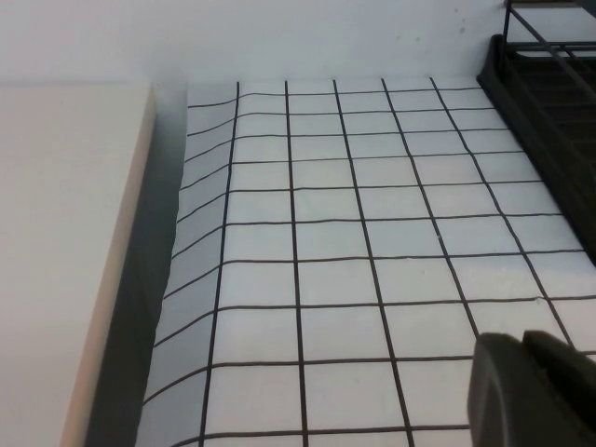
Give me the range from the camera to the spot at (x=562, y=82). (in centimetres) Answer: Around 56.4 cm.
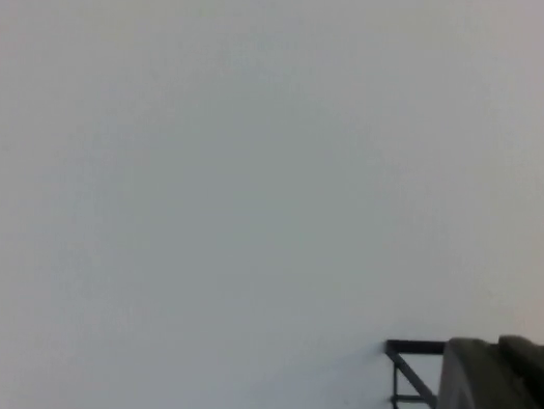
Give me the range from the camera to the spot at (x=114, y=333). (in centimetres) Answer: Around 59.2 cm.
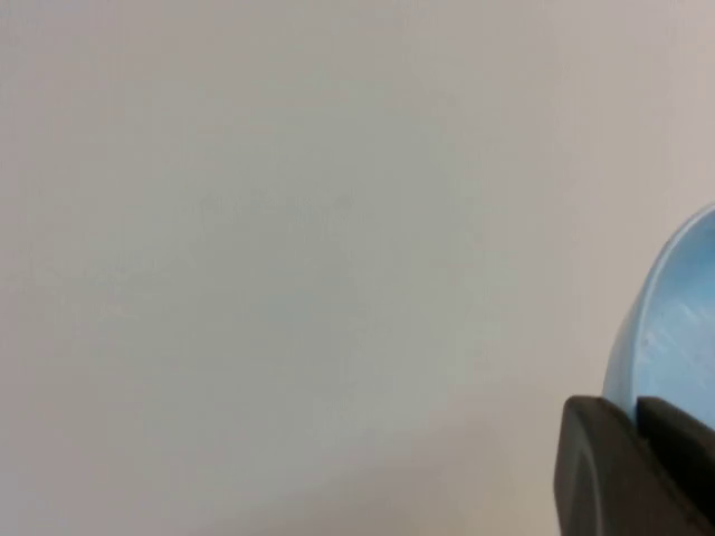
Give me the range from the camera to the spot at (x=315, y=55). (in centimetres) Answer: Around 34.5 cm.
